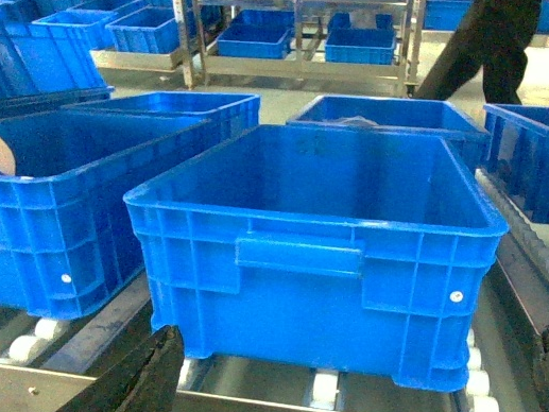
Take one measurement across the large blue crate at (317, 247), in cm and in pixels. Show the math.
True size ≈ 30.0 cm
Endpoints: (132, 222), (486, 270)
Apparent size = √((486 - 132)² + (270 - 222)²) = 357 px
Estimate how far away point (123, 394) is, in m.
0.075
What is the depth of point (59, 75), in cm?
108.0
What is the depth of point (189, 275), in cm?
38.3
